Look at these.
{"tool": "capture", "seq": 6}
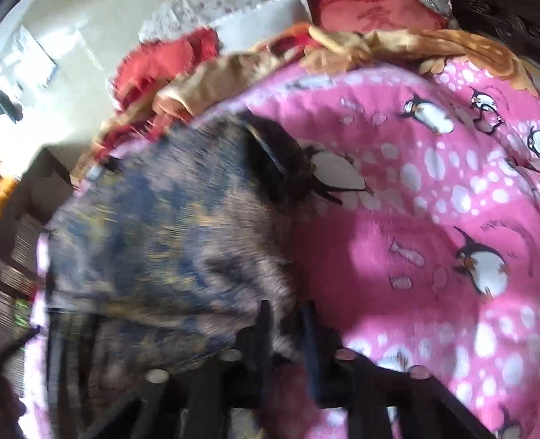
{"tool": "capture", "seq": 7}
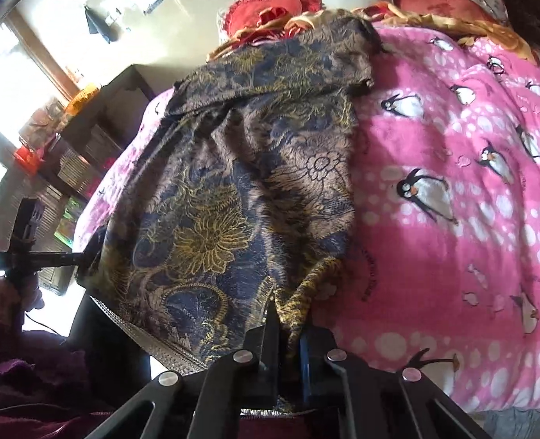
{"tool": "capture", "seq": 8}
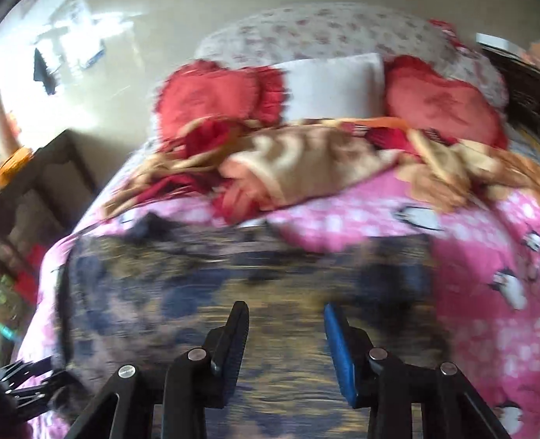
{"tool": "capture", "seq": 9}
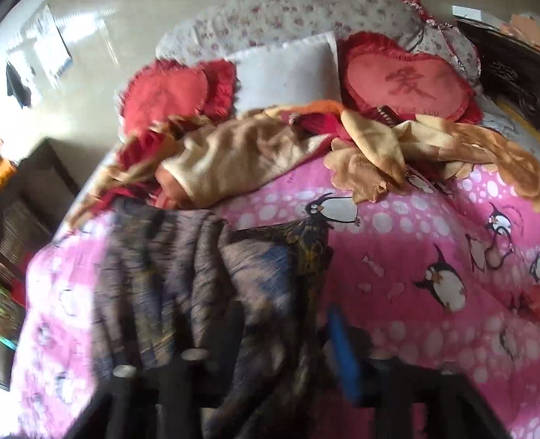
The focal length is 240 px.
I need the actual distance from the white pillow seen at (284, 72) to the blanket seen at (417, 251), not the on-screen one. ~54.0 centimeters
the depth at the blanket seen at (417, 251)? ~17.5 centimeters
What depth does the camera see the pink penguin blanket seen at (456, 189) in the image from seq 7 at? ~15.8 centimeters
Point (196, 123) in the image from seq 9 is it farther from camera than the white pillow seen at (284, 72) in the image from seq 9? no
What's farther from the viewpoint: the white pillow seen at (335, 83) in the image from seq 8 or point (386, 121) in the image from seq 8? the white pillow seen at (335, 83) in the image from seq 8
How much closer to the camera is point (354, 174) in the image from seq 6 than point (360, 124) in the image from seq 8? 18.4 centimeters
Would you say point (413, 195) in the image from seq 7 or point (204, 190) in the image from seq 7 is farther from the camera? point (204, 190) in the image from seq 7
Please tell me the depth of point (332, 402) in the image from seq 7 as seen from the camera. ~5.7 centimeters
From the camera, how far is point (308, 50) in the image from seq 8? ~59.6 centimeters
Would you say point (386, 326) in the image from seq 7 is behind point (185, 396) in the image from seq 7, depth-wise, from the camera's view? yes
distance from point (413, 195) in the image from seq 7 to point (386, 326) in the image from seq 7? ~10.5 centimeters
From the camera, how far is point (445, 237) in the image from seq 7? ~13.9 centimeters
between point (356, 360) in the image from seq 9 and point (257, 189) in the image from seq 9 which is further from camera point (257, 189) in the image from seq 9
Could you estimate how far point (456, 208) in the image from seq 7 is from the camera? ~14.9 centimeters
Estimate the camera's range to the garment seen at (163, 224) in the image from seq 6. ~15.9 centimeters
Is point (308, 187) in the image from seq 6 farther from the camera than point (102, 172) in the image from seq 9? no
